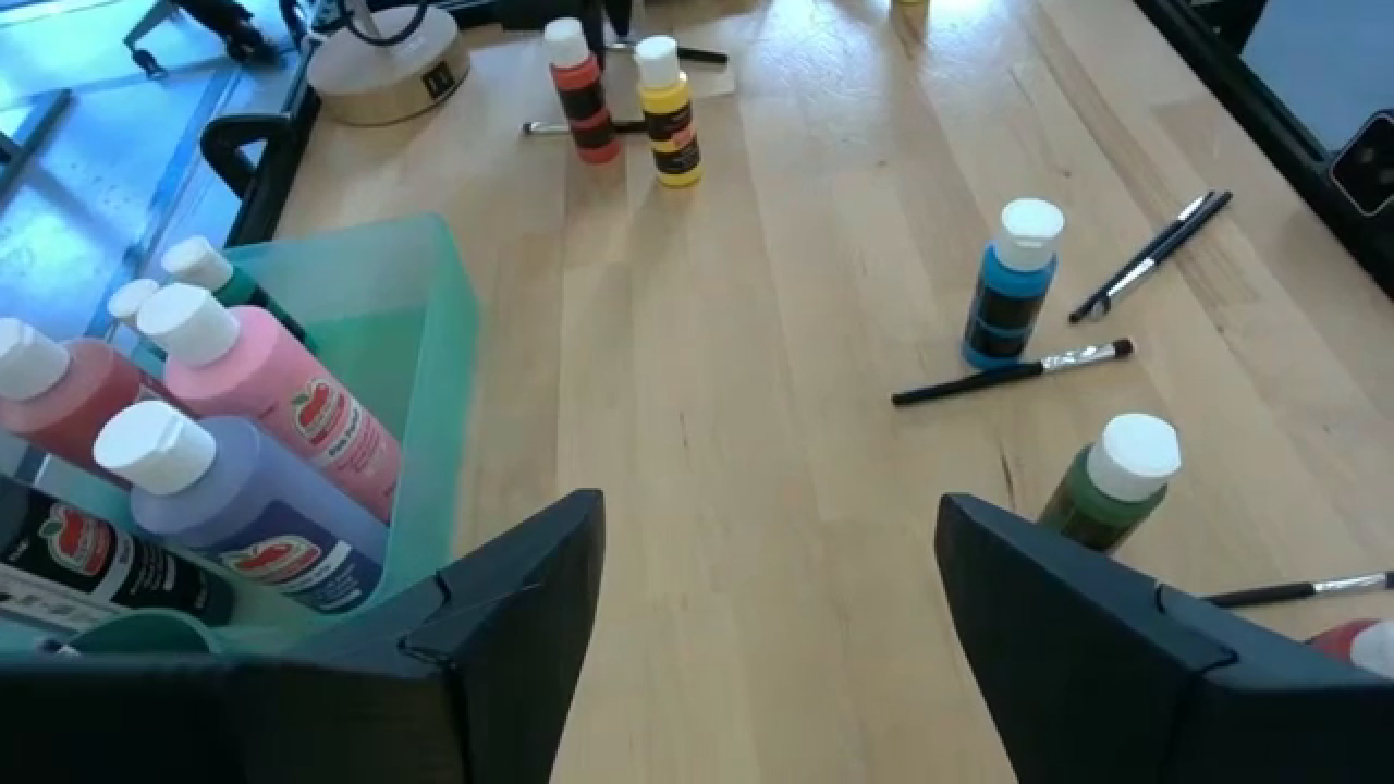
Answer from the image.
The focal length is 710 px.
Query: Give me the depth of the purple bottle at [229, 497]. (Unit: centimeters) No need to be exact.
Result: It's roughly 25 cm from the lens.
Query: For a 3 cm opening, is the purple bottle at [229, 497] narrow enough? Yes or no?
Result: no
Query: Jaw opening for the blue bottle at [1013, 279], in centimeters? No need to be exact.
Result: About 3 cm across.
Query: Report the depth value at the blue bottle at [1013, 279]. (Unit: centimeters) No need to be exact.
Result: About 34 cm from the camera.
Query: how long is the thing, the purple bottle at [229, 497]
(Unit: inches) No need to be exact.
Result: 5 in, roughly.
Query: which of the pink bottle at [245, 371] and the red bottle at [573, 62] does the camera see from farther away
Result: That's the red bottle.
